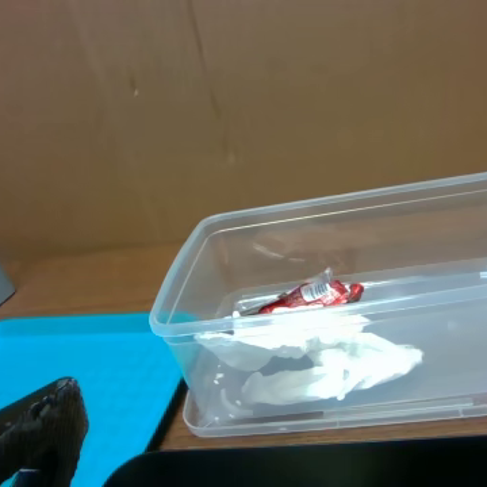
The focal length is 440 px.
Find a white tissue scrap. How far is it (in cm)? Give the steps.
Pixel: (364, 363)
Opposite edges: (251, 404), (404, 345)
Size in pixels = √((404 − 251)² + (404 − 345)²) = 164 px
Physical size ≈ 11.7 cm
Distance from the camera = focal length × physical size / size in pixels = 440 × 11.7 / 164 = 31.4 cm
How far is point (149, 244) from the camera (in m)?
0.680
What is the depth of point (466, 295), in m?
0.254
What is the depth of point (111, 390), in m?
0.386
